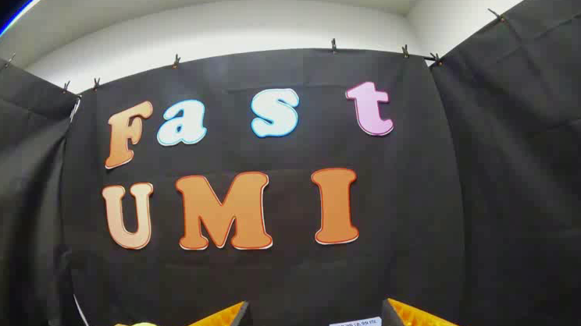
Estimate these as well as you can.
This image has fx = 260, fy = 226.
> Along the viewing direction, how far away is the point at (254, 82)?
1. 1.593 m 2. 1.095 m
2
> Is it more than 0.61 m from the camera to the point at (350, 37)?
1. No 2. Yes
2
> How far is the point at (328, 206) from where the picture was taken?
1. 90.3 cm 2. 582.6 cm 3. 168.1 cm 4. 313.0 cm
1
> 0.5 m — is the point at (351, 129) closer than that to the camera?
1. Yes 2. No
2
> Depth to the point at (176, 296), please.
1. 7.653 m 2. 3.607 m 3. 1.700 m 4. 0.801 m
4
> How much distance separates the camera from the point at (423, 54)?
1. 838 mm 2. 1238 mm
2
